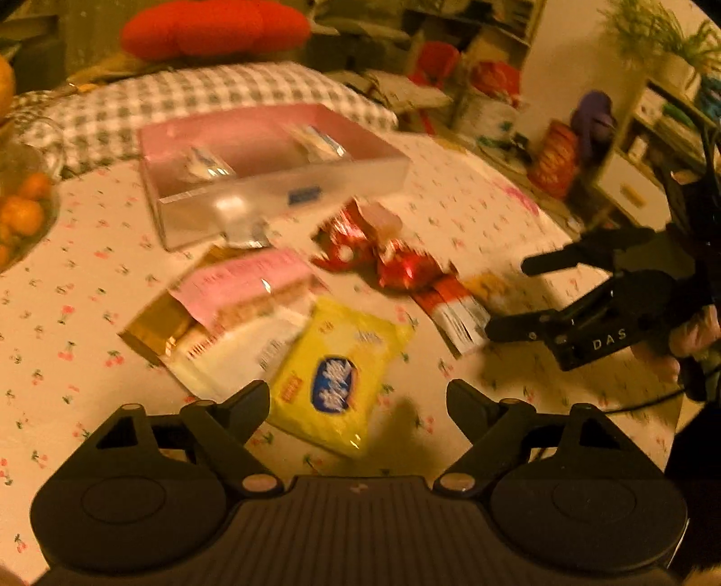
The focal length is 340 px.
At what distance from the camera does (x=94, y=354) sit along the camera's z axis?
16.7 cm

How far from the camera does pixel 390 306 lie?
24.0 cm

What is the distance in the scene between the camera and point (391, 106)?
118.6 cm

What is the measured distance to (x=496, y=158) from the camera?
4.966ft

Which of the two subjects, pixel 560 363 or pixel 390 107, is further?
pixel 390 107

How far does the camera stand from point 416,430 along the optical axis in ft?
0.594

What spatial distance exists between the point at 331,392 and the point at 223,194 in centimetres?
16.9

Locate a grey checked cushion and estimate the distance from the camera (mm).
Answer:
(202, 94), 343 mm

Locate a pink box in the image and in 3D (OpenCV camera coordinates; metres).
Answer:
(279, 193), at (-0.065, -0.093, 0.262)

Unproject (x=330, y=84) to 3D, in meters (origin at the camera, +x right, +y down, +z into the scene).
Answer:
(-0.042, -0.354, 0.451)

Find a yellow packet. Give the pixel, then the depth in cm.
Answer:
[339,374], 17.4 cm

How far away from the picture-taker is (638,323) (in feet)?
0.426

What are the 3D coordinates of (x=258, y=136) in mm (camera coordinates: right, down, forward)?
(-131, -225, 393)

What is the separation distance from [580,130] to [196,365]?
1655mm

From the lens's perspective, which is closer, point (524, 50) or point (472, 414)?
point (472, 414)

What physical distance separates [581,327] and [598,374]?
13.8 cm

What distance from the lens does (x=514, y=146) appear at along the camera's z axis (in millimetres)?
1492

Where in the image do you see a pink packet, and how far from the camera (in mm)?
[243,284], 186 mm

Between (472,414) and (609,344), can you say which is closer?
(472,414)

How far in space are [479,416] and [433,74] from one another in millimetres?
1618

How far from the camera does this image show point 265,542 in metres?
0.043
